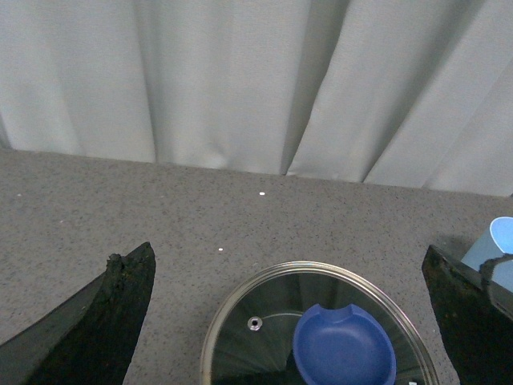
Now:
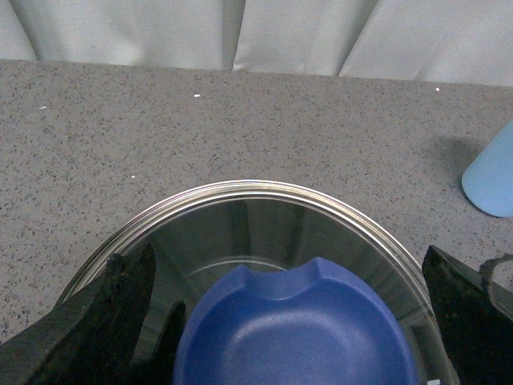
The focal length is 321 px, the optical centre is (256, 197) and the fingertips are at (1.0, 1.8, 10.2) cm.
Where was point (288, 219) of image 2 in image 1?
[327, 286]
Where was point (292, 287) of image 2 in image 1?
[340, 318]
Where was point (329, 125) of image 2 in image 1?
[355, 220]
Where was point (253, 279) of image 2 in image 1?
[322, 314]
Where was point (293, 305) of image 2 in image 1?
[340, 325]
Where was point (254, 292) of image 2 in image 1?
[323, 317]
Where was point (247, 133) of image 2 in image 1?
[297, 223]
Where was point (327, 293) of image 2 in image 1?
[356, 321]
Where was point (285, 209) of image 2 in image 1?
[326, 280]
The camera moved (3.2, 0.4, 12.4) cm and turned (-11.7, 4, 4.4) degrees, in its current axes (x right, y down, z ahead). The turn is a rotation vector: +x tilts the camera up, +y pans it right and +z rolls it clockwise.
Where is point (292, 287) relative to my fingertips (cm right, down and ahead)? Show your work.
In image 1: (340, 318)
Lens distortion: small
Corrected for the turn = (340, 318) rotated by (11.7, -4, -4.4) degrees = (319, 241)
Disparity in y = 241 - 287 = -46 px
Pixels from centre = 241 - 197 = 44 px
Depth = (focal length * move down - pixels from centre * move ahead) / disparity = (321 * 0.4 - 44 * 12.4) / (-46) = (128.4 - 545.6) / (-46) = -417.2 / (-46) = 9.1 cm
Right of the camera = (x - centre x) * depth / focal length = (292 - 256) * 9.1 / 321 = 1.0 cm
Down from the camera = (y - centre y) * depth / focal length = (287 - 197) * 9.1 / 321 = 2.6 cm
From the fingertips = (right, down, depth) - fingertips = (1.0, 2.6, 9.1) - (1.0, 1.8, 10.2) = (0.0, 0.8, -1.1) cm
Between the fingers? yes
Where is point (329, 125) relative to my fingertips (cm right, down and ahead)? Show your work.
In image 1: (355, 220)
Lens distortion: small
Corrected for the turn = (355, 220) rotated by (11.7, -4, -4.4) degrees = (331, 148)
Disparity in y = 148 - 125 = 23 px
Pixels from centre = 148 - 197 = -49 px
Depth = (focal length * move down - pixels from centre * move ahead) / disparity = (321 * 0.4 - (-49) * 12.4) / 23 = (128.4 - (-607.6)) / 23 = 736 / 23 = 32.0 cm
Right of the camera = (x - centre x) * depth / focal length = (329 - 256) * 32.0 / 321 = 7.3 cm
Down from the camera = (y - centre y) * depth / focal length = (125 - 197) * 32.0 / 321 = -7.2 cm
From the fingertips = (right, down, depth) - fingertips = (7.3, -7.2, 32.0) - (1.0, 1.8, 10.2) = (6.3, -9.0, 21.8) cm
Between the fingers? no
